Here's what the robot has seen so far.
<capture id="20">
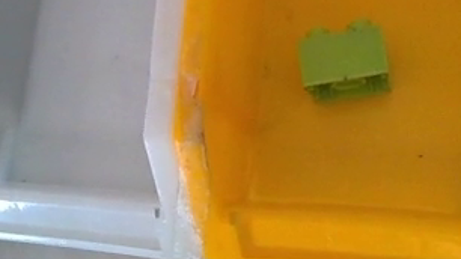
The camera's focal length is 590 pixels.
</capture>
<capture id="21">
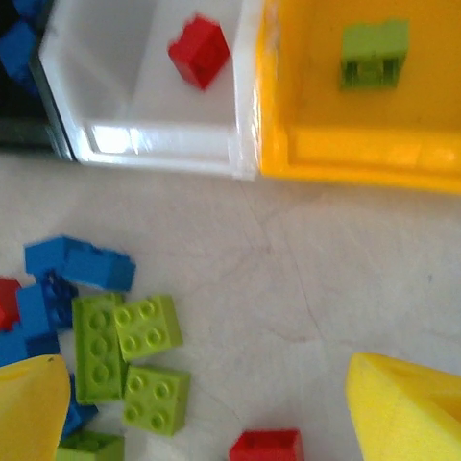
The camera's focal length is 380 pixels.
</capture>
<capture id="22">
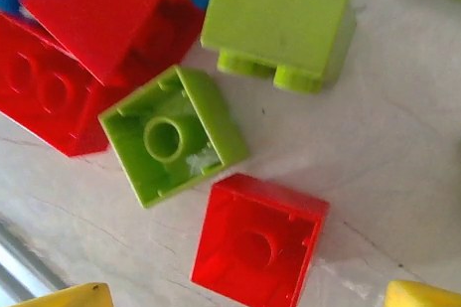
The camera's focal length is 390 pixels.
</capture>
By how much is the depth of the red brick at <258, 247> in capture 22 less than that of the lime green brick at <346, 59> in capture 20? 11.5 centimetres
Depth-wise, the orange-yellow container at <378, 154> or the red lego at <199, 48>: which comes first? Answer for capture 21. the orange-yellow container
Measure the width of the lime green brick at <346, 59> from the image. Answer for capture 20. 3.3 centimetres
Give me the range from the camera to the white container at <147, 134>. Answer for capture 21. 22.2 centimetres
